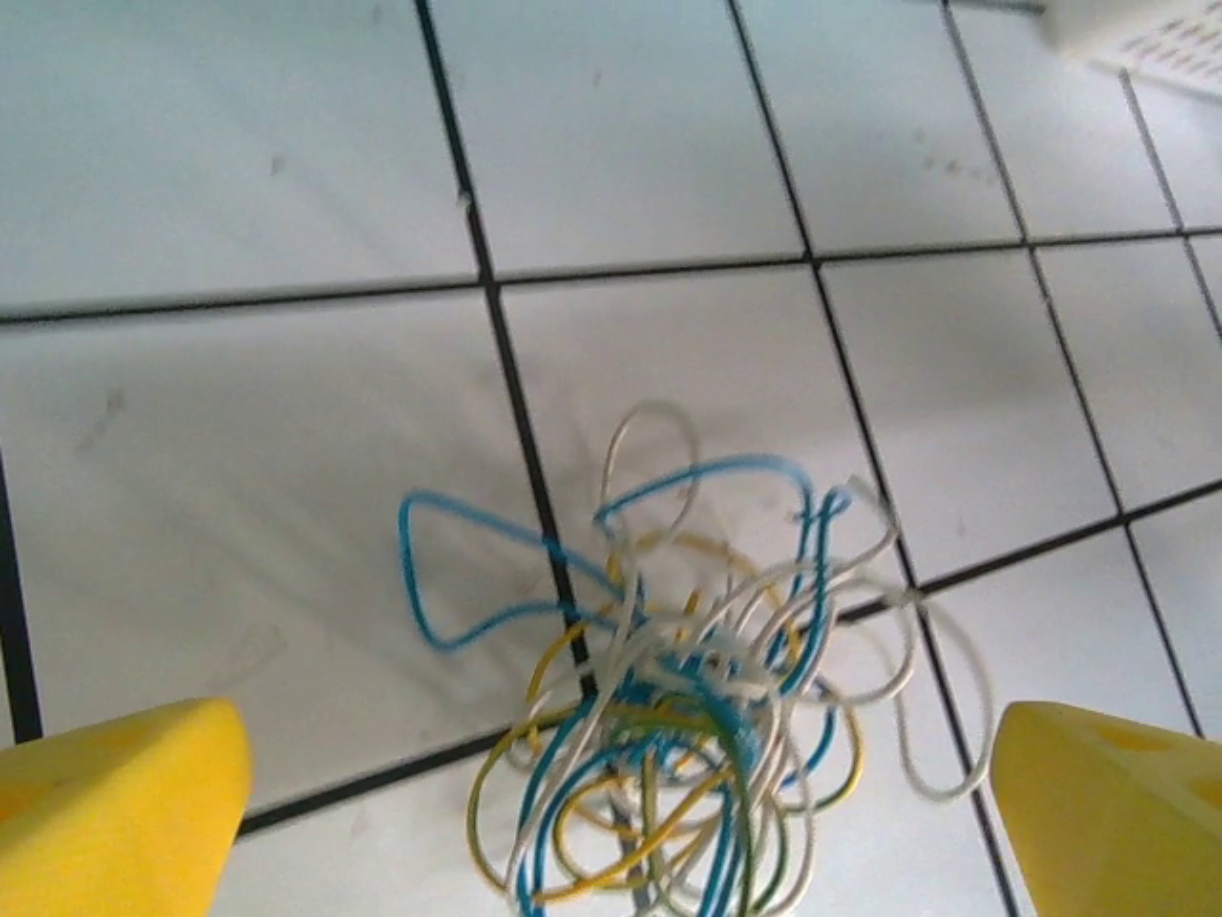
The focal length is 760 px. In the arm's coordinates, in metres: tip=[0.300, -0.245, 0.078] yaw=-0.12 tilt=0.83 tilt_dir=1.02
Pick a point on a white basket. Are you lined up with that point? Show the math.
White basket: at (1165, 39)
Going straight down, the gripper lands at: (472, 712)
Error right in the image ≈ 0.243 m
Error up in the image ≈ 0.239 m
Image right, in the arm's axes = (cos(yaw), sin(yaw)) = (cos(-0.12), sin(-0.12)) = (0.993, -0.120)
Image up, in the arm's axes = (-sin(yaw), cos(yaw)) = (0.120, 0.993)
Move = error right × image right + error up × image up = 0.243 × (0.993, -0.120) + 0.239 × (0.120, 0.993) = (0.270, 0.208) m
Target = tip + move = (0.300, -0.245) + (0.270, 0.208) = (0.570, -0.037) m
Distance to move = √(0.270² + 0.208²) = 0.341 m
Lined up (within 0.02 m)? 0.341 ≥ 0.02, so no
